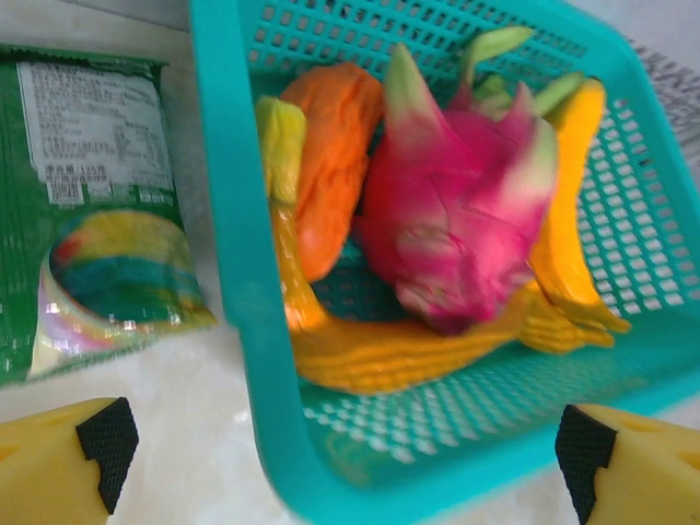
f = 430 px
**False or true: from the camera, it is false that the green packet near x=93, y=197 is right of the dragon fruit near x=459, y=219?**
True

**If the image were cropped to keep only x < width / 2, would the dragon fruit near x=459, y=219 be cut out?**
Yes

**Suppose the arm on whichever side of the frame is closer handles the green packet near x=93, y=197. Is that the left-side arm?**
Yes

